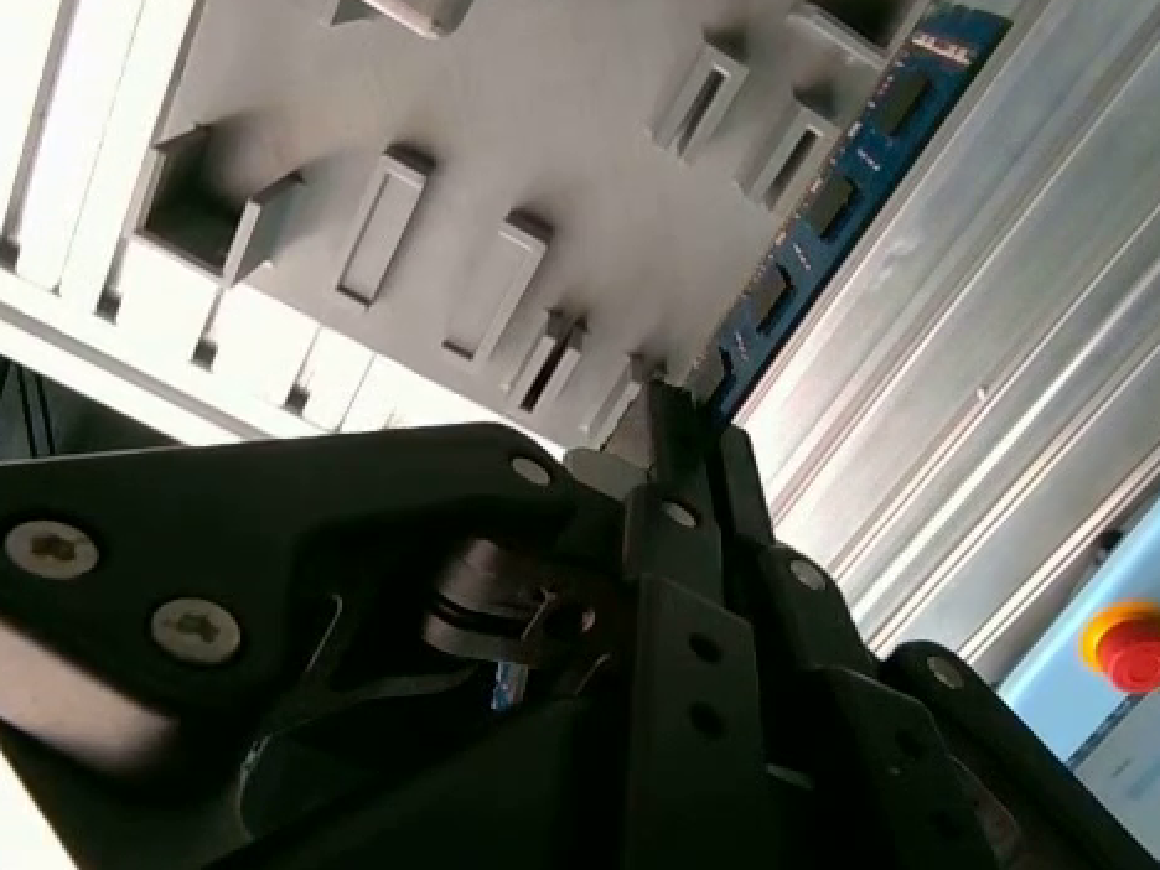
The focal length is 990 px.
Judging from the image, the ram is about 6 cm long.
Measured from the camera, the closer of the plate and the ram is the ram.
